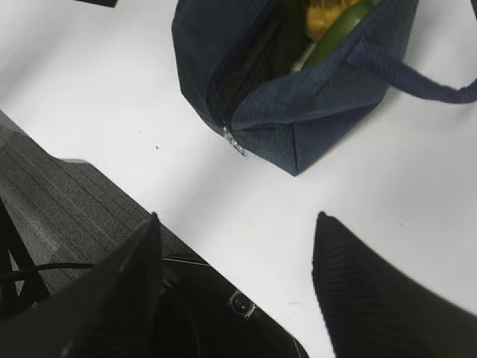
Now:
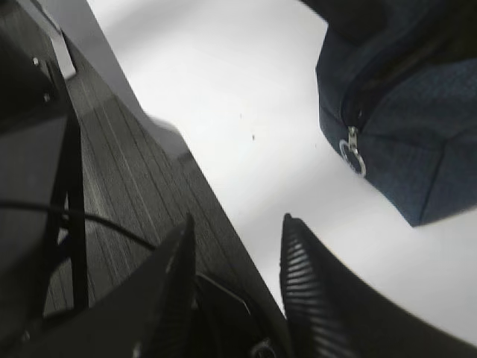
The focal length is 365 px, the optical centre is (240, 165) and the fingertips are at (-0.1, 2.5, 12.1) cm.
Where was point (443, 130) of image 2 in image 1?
[282, 120]
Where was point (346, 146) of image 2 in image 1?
[228, 139]
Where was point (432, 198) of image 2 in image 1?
[299, 156]
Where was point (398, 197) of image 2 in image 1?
[276, 161]
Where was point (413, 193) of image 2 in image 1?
[284, 157]
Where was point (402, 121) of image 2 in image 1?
[254, 120]
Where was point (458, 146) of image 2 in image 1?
[301, 123]
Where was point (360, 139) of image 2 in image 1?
[233, 133]
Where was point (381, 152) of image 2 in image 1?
[251, 139]
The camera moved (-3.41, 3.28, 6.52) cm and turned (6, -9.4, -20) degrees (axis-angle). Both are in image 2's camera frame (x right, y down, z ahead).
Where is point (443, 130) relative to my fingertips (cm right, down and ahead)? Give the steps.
In image 1: (282, 120)
Lens distortion: small
With the camera's turn undone = (282, 120) rotated by (-6, 9.4, 20) degrees = (350, 185)
Parallax in x = 350 - 443 = -93 px
Pixels from centre = 350 - 240 = 110 px
Depth = (focal length * move right - pixels from centre * move ahead) / parallax = (365 * (-3.41) - 110 * 6.52) / (-93) = (-1244.65 - 717.2) / (-93) = -1961.85 / (-93) = 21.1 cm
Right of the camera = (x - centre x) * depth / focal length = (443 - 240) * 21.1 / 365 = 11.7 cm
Down from the camera = (y - centre y) * depth / focal length = (130 - 165) * 21.1 / 365 = -2.0 cm
Offset = (right, down, depth) - fingertips = (11.7, -2.0, 21.1) - (-0.1, 2.5, 12.1) = (11.8, -4.5, 9.0) cm
If I closed now, would that point be between the fingertips? no
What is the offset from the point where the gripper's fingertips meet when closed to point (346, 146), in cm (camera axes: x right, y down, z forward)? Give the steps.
In image 1: (228, 139)
Lens distortion: small
With the camera's turn undone = (228, 139) rotated by (-6, 9.4, 20) degrees = (290, 184)
Parallax in x = 290 - 346 = -56 px
Pixels from centre = 290 - 240 = 50 px
Depth = (focal length * move right - pixels from centre * move ahead) / parallax = (365 * (-3.41) - 50 * 6.52) / (-56) = (-1244.65 - 326) / (-56) = -1570.65 / (-56) = 28.0 cm
Right of the camera = (x - centre x) * depth / focal length = (346 - 240) * 28.0 / 365 = 8.1 cm
Down from the camera = (y - centre y) * depth / focal length = (146 - 165) * 28.0 / 365 = -1.5 cm
Offset = (right, down, depth) - fingertips = (8.1, -1.5, 28.0) - (-0.1, 2.5, 12.1) = (8.2, -4.0, 15.9) cm
If I closed now, would that point be between the fingertips? no
